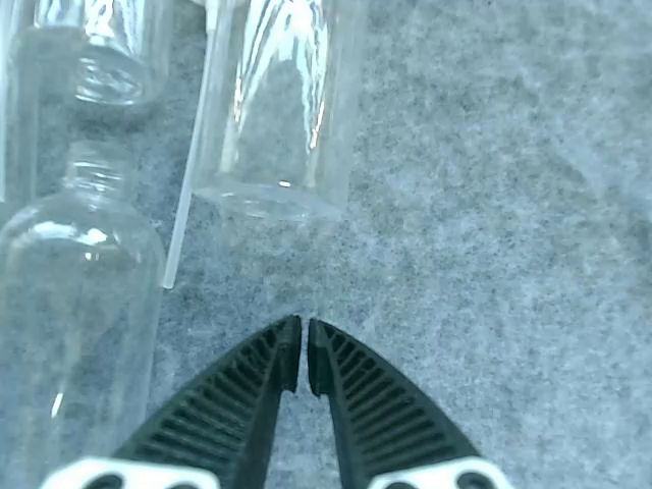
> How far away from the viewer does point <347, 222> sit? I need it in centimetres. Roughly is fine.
That's 14 centimetres.
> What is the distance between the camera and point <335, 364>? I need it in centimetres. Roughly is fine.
Close to 10 centimetres.
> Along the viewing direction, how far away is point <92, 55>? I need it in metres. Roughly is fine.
Roughly 0.14 metres.
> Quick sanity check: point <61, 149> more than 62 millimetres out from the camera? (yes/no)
Yes.
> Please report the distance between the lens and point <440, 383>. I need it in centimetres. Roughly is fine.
It's 13 centimetres away.
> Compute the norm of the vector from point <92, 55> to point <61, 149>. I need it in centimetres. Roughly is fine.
Around 3 centimetres.
